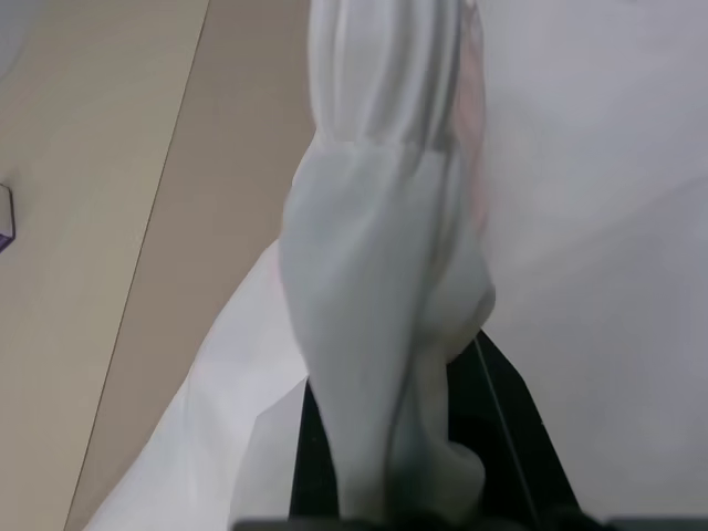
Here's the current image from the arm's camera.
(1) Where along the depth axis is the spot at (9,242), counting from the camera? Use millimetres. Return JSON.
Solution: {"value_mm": 390}
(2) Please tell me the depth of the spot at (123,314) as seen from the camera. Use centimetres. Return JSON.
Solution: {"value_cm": 27.9}
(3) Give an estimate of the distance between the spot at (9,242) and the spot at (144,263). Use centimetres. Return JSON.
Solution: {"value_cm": 19.7}
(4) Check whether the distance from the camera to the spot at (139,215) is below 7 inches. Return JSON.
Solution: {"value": false}
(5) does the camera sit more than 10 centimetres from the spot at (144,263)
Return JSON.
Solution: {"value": true}
